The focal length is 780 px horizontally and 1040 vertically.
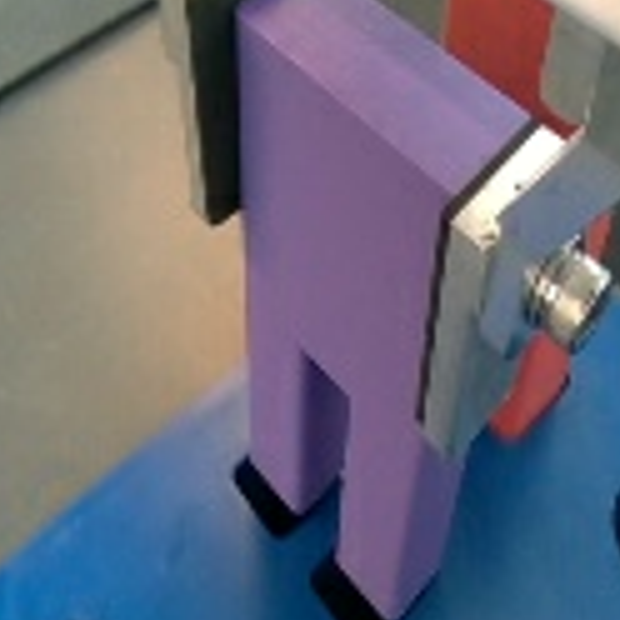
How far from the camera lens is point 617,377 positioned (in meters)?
0.23

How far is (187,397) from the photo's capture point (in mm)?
292

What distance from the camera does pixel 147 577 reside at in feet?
0.65

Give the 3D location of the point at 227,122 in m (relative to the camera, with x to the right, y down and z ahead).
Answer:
(-0.016, -0.026, 0.152)

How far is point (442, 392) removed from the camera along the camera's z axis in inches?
5.03

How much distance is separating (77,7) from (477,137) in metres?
0.33

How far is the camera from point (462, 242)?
0.373 ft

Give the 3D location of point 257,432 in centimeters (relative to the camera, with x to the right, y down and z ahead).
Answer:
(-1.3, 2.4, 19.8)

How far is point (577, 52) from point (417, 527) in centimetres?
8.7

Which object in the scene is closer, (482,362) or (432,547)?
(482,362)

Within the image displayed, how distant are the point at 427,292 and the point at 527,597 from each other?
0.09 meters

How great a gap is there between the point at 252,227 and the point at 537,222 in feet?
0.22

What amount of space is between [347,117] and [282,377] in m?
0.06

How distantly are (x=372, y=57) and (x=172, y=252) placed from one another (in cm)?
21.0

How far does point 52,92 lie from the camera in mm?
392

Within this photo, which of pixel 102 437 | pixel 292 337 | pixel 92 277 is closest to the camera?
pixel 292 337

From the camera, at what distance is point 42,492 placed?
0.888ft

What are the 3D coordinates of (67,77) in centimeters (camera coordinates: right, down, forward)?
(-12.0, -8.6, 39.8)

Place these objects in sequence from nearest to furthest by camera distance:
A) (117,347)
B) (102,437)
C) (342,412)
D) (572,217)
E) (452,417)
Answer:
(572,217) < (452,417) < (342,412) < (102,437) < (117,347)

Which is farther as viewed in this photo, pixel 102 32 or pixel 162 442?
pixel 102 32

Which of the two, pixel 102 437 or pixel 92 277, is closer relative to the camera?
pixel 102 437

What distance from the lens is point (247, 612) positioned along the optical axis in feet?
0.63

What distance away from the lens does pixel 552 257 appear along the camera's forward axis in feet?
0.36
